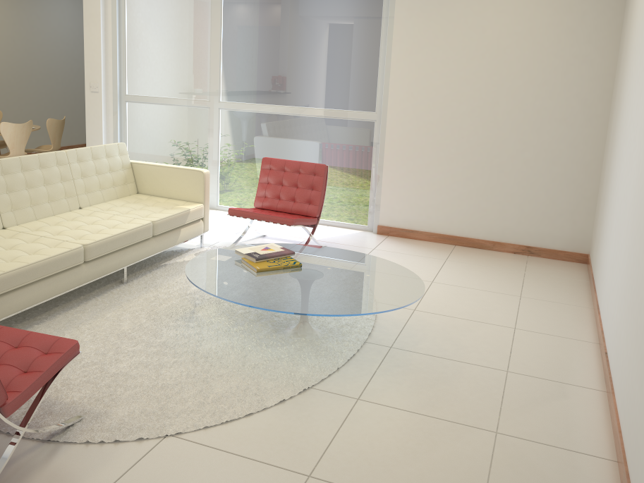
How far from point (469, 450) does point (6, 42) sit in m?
9.69

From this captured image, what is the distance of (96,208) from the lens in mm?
5210

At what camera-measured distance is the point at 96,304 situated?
433 centimetres

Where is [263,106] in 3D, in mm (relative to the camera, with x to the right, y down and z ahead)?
(-651, -1504, 6841)

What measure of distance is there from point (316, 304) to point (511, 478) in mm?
1285

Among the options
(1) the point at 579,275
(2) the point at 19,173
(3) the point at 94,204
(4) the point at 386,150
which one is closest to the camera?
(2) the point at 19,173

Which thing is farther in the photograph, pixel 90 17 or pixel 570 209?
pixel 90 17

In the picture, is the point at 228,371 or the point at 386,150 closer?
the point at 228,371

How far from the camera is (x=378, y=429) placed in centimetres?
308

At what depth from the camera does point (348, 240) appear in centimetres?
637

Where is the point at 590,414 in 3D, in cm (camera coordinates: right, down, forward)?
(139, 89, 333)

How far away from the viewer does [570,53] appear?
5622mm

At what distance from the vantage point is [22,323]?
3.97m

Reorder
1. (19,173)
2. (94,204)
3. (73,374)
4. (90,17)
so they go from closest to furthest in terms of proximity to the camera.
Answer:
(73,374) < (19,173) < (94,204) < (90,17)

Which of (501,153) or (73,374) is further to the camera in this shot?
(501,153)

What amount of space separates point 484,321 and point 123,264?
105 inches

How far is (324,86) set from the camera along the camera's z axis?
6557 mm

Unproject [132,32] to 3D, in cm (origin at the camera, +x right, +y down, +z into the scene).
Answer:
(-224, -248, 721)

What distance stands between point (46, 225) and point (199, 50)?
3209mm

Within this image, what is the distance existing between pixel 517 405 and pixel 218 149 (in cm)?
481

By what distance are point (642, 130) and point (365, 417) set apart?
2.17 m

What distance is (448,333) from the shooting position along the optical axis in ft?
13.9

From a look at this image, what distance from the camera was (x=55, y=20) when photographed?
1048cm
